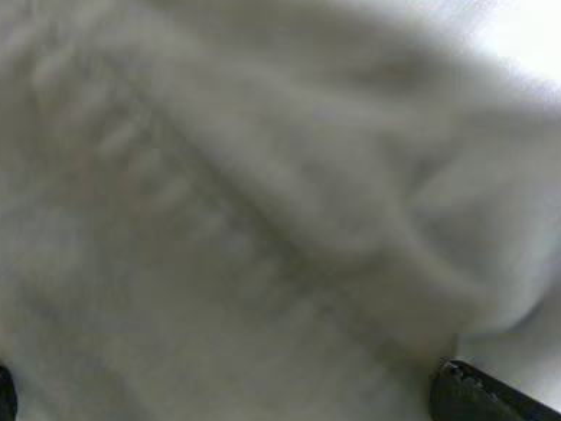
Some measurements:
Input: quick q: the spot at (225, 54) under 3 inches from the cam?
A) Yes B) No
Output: B)
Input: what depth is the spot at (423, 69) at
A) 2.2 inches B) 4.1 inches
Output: B)
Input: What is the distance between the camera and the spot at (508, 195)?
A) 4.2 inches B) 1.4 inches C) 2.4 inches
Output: A)
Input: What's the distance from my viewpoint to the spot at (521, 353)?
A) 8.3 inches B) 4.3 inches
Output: B)
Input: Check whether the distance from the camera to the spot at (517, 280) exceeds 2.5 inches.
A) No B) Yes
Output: B)
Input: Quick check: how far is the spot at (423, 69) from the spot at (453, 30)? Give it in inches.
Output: 0.4 inches
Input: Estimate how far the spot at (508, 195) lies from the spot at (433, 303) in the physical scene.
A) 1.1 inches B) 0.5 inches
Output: A)
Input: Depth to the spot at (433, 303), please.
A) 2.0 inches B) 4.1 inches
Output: B)
